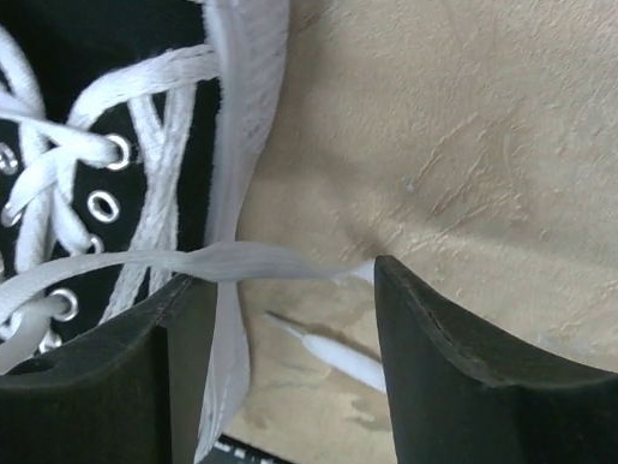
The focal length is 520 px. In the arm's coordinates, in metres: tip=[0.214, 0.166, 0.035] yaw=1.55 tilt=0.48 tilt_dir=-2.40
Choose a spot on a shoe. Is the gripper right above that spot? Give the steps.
Shoe: at (88, 71)
Spot straight below the gripper: (324, 214)
Gap right in the picture ~ -0.041 m
Gap up in the picture ~ 0.057 m
Picture right, in the arm's axes = (cos(yaw), sin(yaw)) = (cos(1.55), sin(1.55)) = (0.021, 1.000)
Picture up, in the arm's axes = (-sin(yaw), cos(yaw)) = (-1.000, 0.021)
Move = gap right * picture right + gap up * picture up = -0.041 * (0.021, 1.000) + 0.057 * (-1.000, 0.021) = (-0.058, -0.040) m
Goal = tip + move = (0.214, 0.166) + (-0.058, -0.040) = (0.156, 0.126) m
Distance to move = sqrt((-0.058)**2 + (-0.040)**2) = 0.070 m
Lined up (within 0.02 m)? 0.070 >= 0.02, so no
